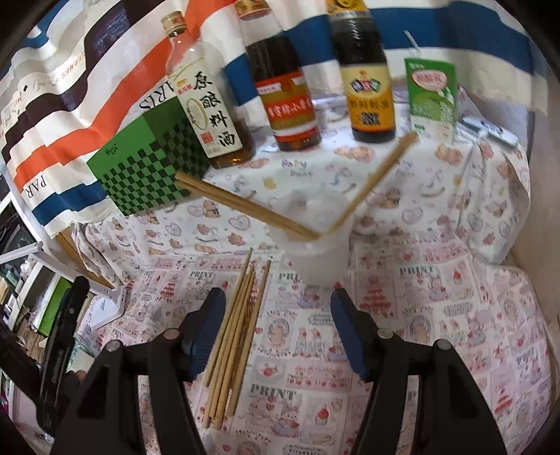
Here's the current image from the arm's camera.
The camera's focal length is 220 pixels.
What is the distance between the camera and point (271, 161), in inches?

In this image, the depth of point (271, 161) is roughly 10.2 in.

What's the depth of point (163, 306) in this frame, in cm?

In this image, the depth of point (163, 306) is roughly 33.0 cm.

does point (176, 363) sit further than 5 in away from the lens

no

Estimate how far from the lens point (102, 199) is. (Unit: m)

From the viewpoint of this photo, point (102, 199) is 0.368 m away.

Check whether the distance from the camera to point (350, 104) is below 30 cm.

yes

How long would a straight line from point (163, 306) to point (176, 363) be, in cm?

The Euclidean distance from point (163, 306) to point (176, 363) measures 32.7 cm.

